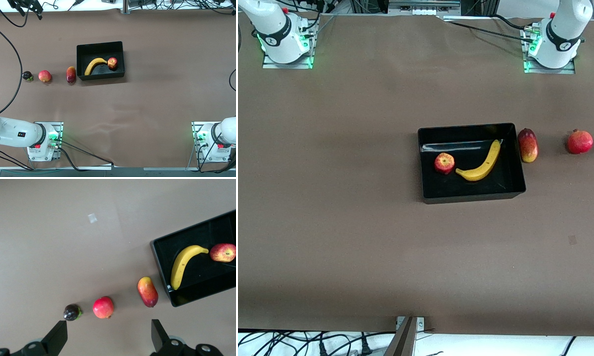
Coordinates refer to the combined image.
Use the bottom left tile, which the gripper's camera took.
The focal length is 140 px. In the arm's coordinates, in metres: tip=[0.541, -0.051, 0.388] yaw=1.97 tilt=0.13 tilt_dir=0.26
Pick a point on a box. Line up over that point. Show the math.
Box: at (201, 296)
Where the gripper would land: (118, 262)
Error right in the picture ≈ 0.281 m
Error up in the picture ≈ -0.102 m
Picture right, in the arm's axes = (cos(yaw), sin(yaw)) = (cos(1.97), sin(1.97)) = (-0.389, 0.921)
Picture up, in the arm's axes = (-sin(yaw), cos(yaw)) = (-0.921, -0.389)
Move = error right * picture right + error up * picture up = 0.281 * (-0.389, 0.921) + (-0.102) * (-0.921, -0.389) = (-0.015, 0.298) m
New position = tip + move = (0.541, -0.051) + (-0.015, 0.298) = (0.526, 0.247) m
Distance to move = sqrt((-0.015)^2 + 0.298^2) = 0.298 m
Lined up to begin with (within 0.02 m)? 0.298 >= 0.02, so no
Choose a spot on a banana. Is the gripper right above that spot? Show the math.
Banana: at (180, 267)
Where the gripper would land: (118, 262)
Error right in the picture ≈ 0.225 m
Error up in the picture ≈ -0.014 m
Picture right, in the arm's axes = (cos(yaw), sin(yaw)) = (cos(1.97), sin(1.97)) = (-0.389, 0.921)
Picture up, in the arm's axes = (-sin(yaw), cos(yaw)) = (-0.921, -0.389)
Move = error right * picture right + error up * picture up = 0.225 * (-0.389, 0.921) + (-0.014) * (-0.921, -0.389) = (-0.075, 0.213) m
New position = tip + move = (0.541, -0.051) + (-0.075, 0.213) = (0.466, 0.162) m
Distance to move = sqrt((-0.075)^2 + 0.213^2) = 0.226 m
Lined up (within 0.02 m)? 0.226 >= 0.02, so no
